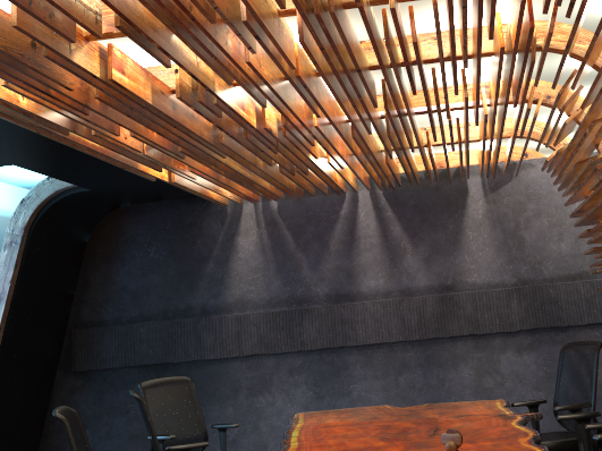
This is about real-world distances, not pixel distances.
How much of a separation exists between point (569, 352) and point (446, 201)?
3.31 meters

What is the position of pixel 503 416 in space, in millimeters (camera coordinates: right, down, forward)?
(1395, 1285, 7135)

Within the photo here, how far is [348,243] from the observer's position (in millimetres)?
11236

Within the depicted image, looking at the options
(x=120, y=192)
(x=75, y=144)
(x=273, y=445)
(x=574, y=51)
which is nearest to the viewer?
(x=574, y=51)

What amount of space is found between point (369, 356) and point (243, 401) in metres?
1.44

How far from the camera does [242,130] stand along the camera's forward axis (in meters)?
7.64

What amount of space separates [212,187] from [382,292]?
2335 mm

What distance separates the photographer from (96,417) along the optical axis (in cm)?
1154

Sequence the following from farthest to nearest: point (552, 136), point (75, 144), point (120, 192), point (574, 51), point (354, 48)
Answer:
point (120, 192), point (552, 136), point (75, 144), point (574, 51), point (354, 48)

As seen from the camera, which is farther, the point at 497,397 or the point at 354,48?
the point at 497,397

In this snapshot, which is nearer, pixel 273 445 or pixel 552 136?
pixel 552 136

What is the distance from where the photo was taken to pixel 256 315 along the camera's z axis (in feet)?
37.1

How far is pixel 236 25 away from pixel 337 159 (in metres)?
4.30

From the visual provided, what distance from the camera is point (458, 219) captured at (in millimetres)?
11060

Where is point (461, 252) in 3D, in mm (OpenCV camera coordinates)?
(1755, 284, 11022)

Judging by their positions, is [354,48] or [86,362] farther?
[86,362]

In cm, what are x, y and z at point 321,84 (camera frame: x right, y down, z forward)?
(13, -93, 661)

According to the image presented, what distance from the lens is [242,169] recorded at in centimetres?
923

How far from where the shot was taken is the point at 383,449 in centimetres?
600

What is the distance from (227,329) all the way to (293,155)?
3266mm

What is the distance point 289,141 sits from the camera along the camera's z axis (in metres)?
7.74

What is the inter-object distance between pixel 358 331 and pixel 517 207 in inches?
85.8

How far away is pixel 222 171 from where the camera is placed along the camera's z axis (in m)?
9.03
